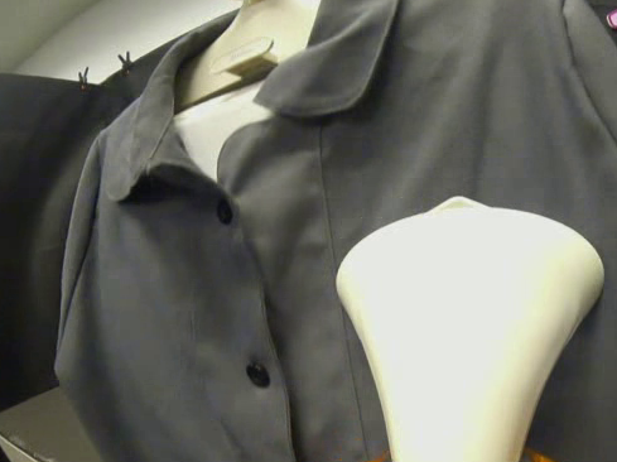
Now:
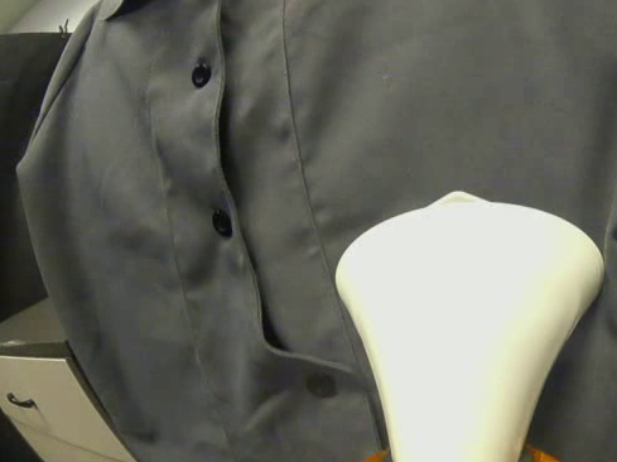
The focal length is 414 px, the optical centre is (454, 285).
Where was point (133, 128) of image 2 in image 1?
[186, 382]
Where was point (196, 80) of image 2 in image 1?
[258, 374]
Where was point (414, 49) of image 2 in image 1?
hidden
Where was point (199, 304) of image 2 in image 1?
out of view
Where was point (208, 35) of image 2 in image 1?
[262, 320]
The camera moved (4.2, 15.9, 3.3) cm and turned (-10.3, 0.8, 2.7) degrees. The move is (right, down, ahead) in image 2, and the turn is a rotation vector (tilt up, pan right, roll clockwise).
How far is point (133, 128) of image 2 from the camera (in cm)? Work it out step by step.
Match in image 1: (186, 382)
Lens distortion: too large to triangulate
Estimated depth: about 19.3 cm
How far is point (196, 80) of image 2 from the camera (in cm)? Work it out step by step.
Match in image 1: (258, 374)
Lens distortion: too large to triangulate
Estimated depth: about 17.5 cm
